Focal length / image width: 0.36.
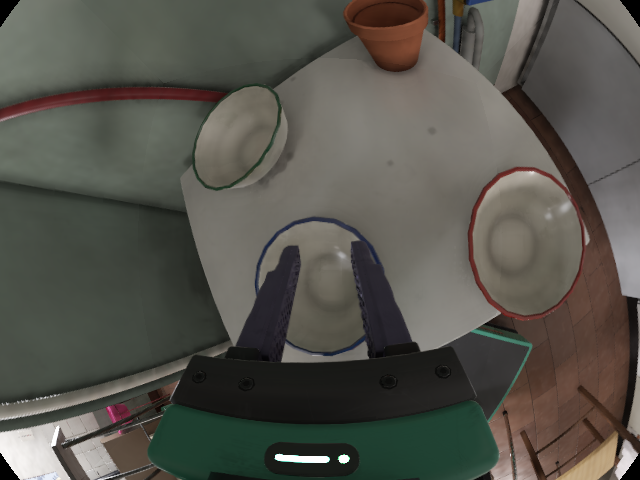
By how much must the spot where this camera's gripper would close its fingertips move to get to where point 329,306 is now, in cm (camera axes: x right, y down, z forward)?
(0.8, 7.5, 11.8)

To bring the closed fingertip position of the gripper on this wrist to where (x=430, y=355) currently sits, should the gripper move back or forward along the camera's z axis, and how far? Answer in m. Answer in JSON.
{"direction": "back", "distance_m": 0.114}

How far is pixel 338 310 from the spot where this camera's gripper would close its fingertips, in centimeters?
13.7

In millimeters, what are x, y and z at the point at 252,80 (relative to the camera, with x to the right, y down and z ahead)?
(-130, -307, 359)

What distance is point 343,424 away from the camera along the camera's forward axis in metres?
0.040

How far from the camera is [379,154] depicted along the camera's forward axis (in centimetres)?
27.5

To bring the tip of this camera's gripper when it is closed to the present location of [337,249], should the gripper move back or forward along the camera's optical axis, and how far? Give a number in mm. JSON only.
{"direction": "forward", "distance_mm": 110}

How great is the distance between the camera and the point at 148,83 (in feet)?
0.805

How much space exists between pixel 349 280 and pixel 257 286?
111mm

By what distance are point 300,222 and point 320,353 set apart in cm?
14.1

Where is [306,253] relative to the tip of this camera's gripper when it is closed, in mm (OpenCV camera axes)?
(-21, 7, 121)

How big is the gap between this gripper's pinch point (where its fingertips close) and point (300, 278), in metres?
0.138

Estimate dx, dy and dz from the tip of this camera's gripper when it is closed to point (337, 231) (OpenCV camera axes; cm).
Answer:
(1.5, -1.9, 8.2)

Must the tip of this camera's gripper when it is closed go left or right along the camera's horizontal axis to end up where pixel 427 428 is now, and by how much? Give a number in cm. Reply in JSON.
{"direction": "right", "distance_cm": 1.9}

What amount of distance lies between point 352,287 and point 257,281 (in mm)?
114

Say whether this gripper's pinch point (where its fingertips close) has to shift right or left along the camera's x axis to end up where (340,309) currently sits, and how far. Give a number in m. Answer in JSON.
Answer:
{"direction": "right", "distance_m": 0.022}

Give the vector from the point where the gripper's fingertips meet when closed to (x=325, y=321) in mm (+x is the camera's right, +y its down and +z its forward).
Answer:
(3, 91, 106)

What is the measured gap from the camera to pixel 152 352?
1.130ft

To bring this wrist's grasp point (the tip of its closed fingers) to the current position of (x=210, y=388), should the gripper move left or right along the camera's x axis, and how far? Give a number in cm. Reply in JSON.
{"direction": "left", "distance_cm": 3.4}

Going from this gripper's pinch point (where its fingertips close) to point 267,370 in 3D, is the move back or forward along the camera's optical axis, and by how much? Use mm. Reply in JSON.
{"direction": "back", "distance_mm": 112}
